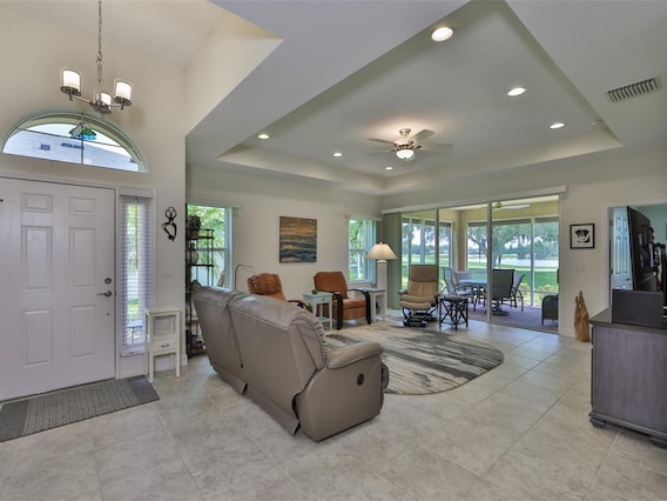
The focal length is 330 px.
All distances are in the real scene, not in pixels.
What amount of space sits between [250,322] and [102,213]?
88.2 inches

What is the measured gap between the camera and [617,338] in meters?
2.63

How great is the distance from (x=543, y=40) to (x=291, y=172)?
4155 millimetres

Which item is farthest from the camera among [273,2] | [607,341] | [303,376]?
[607,341]

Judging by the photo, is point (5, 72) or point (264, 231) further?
point (264, 231)

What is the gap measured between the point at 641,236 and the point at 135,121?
16.5 ft

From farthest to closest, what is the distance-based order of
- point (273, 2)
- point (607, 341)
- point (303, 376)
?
point (607, 341) > point (303, 376) > point (273, 2)

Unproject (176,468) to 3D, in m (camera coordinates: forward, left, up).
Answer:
(2.08, 1.00, -1.38)

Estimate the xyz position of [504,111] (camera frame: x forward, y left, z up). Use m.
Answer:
(4.06, -2.03, 1.66)

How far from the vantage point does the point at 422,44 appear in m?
2.75

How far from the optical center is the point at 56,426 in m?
2.55

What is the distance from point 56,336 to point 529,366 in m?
5.14

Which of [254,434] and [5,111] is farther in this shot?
[5,111]

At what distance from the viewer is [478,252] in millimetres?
7529

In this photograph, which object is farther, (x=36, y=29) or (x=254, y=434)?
(x=36, y=29)

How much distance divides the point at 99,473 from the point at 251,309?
4.44 feet

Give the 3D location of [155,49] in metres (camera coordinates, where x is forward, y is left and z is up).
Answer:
(3.58, 1.96, 2.20)

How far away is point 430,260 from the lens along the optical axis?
306 inches

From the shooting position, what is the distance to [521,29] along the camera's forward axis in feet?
8.53

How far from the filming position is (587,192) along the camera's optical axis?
17.4ft

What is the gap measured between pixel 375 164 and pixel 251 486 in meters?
5.48

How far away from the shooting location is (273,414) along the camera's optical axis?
105 inches

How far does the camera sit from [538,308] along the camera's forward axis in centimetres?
781
